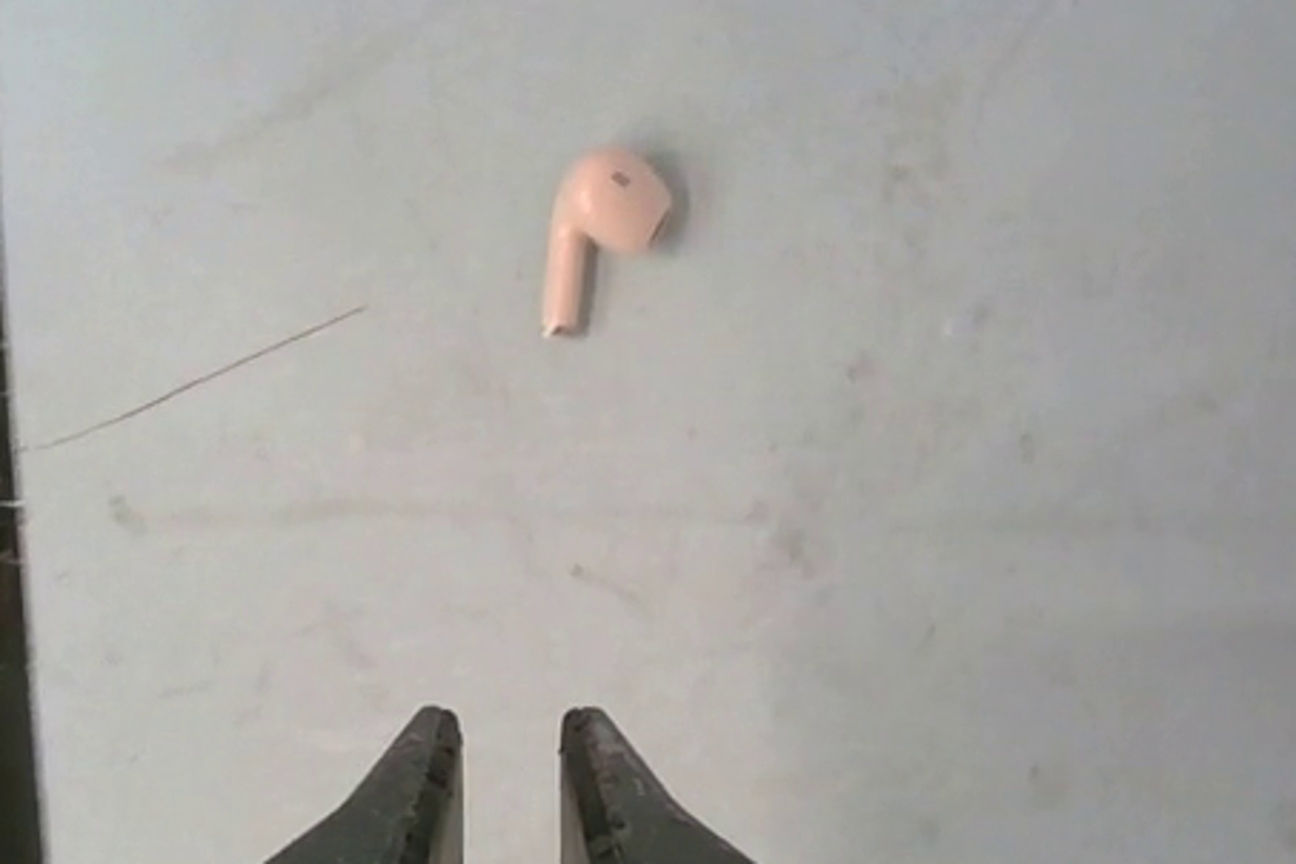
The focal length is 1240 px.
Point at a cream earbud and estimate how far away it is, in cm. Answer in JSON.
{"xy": [613, 195], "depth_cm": 19.8}
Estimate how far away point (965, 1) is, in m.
0.190
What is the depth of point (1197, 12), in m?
0.182
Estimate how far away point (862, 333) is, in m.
0.200
